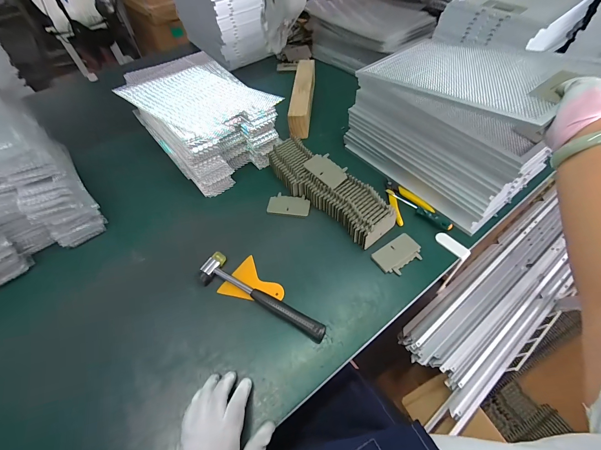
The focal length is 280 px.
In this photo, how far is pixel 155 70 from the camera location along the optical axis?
702 mm

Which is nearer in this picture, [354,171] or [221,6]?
[354,171]

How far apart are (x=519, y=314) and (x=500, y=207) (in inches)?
9.63

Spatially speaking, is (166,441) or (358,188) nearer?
(166,441)

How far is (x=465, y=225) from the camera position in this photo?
1.754 ft

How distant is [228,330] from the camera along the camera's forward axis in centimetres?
45.7

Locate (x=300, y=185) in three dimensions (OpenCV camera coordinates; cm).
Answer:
(0.1, -8.3, 58.6)

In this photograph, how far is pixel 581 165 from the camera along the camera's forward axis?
31.3 centimetres

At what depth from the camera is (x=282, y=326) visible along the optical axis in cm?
45.2

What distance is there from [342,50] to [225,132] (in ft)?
1.779

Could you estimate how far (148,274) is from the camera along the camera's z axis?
50.6cm

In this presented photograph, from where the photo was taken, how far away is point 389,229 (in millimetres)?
542

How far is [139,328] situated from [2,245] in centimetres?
27.7

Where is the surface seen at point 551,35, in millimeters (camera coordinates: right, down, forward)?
(653, -494, 737)

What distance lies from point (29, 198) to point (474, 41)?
3.042ft

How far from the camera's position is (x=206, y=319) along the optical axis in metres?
0.468

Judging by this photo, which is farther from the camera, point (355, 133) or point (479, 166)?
point (355, 133)

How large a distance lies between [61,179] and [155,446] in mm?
445

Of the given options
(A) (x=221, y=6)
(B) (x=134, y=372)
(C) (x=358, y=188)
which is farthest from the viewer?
(A) (x=221, y=6)

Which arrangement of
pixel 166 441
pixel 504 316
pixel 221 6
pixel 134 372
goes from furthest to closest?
pixel 221 6
pixel 504 316
pixel 134 372
pixel 166 441

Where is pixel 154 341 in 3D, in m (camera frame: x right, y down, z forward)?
(-0.230, 0.184, 0.446)

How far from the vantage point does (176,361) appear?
1.402 ft

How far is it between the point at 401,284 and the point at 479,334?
0.252m
